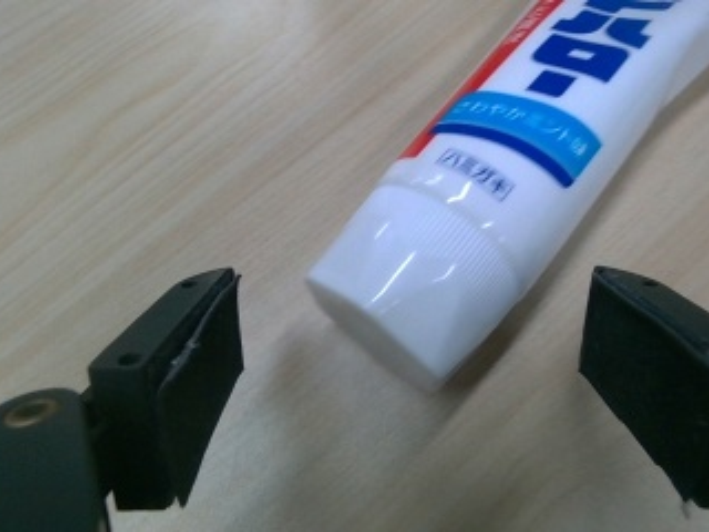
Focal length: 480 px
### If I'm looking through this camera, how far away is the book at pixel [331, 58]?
I can't spot any book.

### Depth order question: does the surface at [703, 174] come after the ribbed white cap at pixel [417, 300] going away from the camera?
yep

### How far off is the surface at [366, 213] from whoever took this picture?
98 mm

